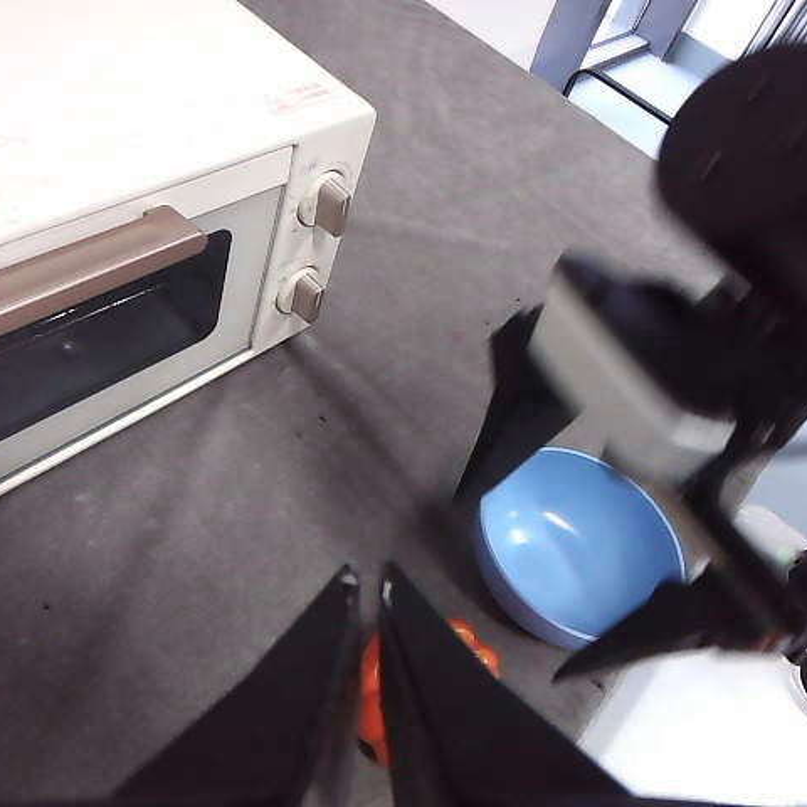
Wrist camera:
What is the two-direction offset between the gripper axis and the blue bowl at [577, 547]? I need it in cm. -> Go 14.2 centimeters to the right and 20.4 centimeters down.
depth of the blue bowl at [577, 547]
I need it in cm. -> Its depth is about 52.5 centimeters.
